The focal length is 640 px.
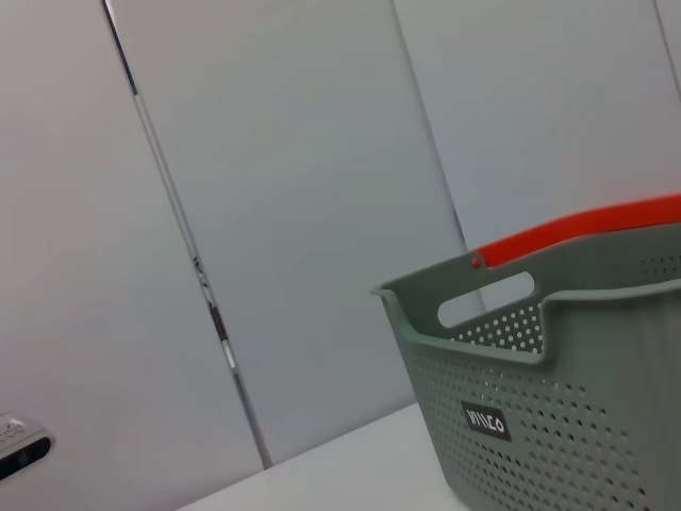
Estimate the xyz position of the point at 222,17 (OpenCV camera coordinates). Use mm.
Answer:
(-157, -304, 821)

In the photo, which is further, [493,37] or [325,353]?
[325,353]

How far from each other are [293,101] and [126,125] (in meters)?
0.211

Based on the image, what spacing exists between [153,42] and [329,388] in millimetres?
493

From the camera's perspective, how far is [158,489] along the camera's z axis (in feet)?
2.626

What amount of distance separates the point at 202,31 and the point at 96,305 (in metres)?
0.363

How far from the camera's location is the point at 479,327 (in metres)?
0.644

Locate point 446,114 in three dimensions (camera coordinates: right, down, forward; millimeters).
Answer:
(131, -191, 856)

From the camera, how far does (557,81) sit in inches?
26.36

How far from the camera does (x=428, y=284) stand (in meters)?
0.625

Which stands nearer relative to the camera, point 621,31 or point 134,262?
point 621,31

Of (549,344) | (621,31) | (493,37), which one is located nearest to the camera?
(549,344)

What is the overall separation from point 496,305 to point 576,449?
0.571 metres

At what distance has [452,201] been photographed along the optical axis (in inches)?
35.75

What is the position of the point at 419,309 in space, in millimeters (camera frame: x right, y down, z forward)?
(70, 49, 619)

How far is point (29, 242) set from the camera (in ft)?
2.492

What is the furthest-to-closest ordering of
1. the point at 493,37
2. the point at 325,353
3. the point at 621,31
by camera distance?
the point at 325,353 → the point at 493,37 → the point at 621,31

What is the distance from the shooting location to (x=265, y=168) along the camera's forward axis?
32.98 inches

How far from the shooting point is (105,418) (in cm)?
78.4

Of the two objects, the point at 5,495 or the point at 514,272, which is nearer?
the point at 514,272

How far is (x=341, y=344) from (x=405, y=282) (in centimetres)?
27.8

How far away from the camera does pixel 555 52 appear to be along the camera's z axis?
0.660 m

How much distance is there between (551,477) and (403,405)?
50.6 cm
